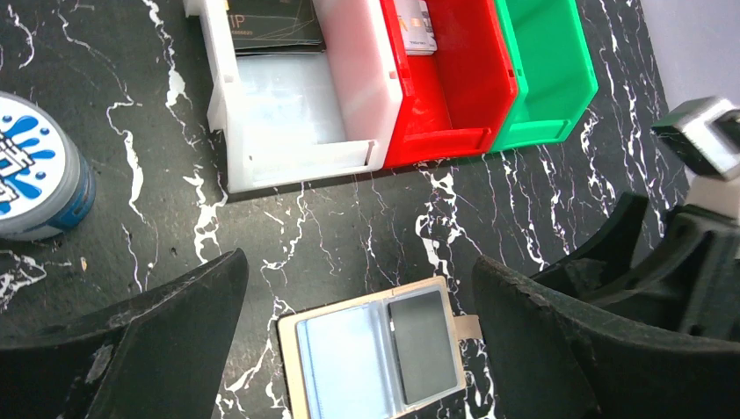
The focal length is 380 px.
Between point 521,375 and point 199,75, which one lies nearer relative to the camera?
point 521,375

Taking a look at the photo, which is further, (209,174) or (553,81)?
(553,81)

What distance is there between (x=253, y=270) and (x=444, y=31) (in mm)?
288

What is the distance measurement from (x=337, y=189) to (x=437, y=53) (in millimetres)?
184

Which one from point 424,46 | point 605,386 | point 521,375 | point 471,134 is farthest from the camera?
point 424,46

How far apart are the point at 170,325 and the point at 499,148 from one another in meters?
0.342

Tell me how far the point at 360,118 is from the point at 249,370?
0.678 feet

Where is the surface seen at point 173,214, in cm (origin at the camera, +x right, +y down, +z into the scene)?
(-13.6, 0.4, 25.8)

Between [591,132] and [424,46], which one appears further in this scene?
[591,132]

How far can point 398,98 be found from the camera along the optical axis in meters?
0.267

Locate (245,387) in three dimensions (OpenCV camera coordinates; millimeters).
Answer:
(-88, 126, 263)

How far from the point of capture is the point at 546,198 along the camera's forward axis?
1.454ft

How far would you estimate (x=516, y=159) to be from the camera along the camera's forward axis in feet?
1.408

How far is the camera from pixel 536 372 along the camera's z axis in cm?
9.4

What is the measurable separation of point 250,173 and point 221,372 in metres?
0.147

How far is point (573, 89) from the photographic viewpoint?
39.9 cm

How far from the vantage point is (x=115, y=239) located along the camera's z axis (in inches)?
9.44

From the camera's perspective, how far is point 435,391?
32.5 cm

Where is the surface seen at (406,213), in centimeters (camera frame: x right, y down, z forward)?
(3.3, 0.4, 34.9)

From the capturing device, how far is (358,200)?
0.327 meters

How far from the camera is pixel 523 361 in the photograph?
0.101 m

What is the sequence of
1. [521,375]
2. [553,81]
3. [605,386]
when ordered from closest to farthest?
[605,386]
[521,375]
[553,81]

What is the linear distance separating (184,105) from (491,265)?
0.806 feet
